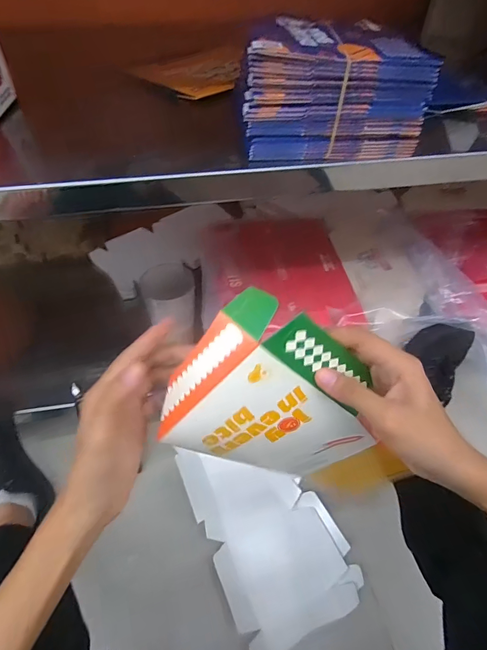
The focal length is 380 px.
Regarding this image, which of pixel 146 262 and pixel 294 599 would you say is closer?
pixel 294 599

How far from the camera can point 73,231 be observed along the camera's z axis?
78.0cm

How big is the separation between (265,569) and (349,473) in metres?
0.183

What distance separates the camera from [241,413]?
276 mm

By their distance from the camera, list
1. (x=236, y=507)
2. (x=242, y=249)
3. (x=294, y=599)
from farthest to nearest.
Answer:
(x=242, y=249) → (x=236, y=507) → (x=294, y=599)

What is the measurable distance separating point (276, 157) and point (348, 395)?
0.239 m

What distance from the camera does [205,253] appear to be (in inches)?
26.95

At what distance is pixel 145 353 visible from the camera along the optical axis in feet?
0.900

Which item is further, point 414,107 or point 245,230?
point 245,230

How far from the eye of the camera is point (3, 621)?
0.681ft

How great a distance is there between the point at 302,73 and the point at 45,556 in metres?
0.400

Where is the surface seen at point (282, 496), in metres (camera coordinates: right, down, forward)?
(0.061, 0.270, 0.609)

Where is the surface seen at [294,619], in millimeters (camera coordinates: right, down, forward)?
(66, 387, 513)

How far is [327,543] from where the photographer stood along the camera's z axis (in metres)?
0.568

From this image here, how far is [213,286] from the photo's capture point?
0.634m

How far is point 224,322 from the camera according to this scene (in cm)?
25.9

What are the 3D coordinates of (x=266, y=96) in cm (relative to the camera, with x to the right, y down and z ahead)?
(2.0, -20.3, 33.0)

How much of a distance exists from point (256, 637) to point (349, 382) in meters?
0.431

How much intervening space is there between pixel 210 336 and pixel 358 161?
24.1cm

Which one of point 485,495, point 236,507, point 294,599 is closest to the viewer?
point 485,495

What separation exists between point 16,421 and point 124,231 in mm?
447

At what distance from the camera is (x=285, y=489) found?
61.2cm
